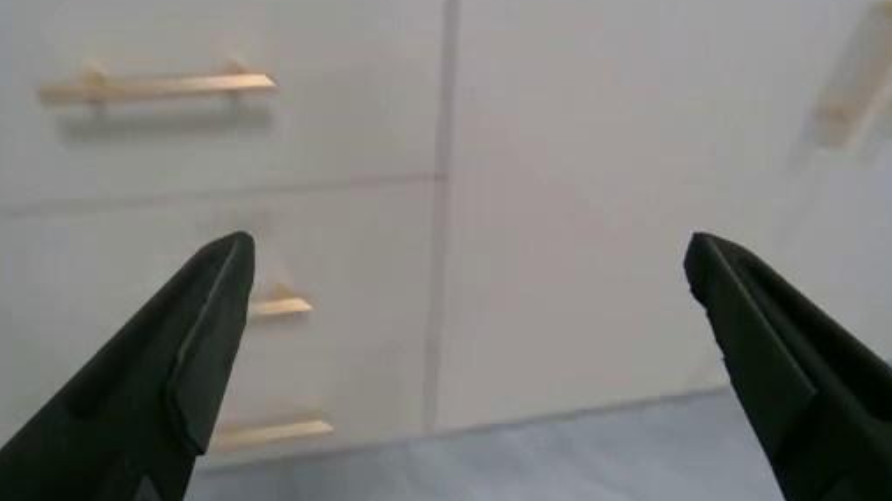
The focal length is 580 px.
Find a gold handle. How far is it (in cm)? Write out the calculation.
Location: (95, 88)
Opposite edges: (39, 89), (267, 75)
Apparent size = √((267 − 39)² + (89 − 75)²) = 228 px
Physical size ≈ 15.2 cm
Distance = focal length × physical size / apparent size = 580 × 15.2 / 228 = 38.7 cm
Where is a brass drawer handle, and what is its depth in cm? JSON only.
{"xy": [236, 438], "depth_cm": 70.0}
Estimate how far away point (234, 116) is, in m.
0.432
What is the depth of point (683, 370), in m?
0.860
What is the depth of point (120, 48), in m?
0.381
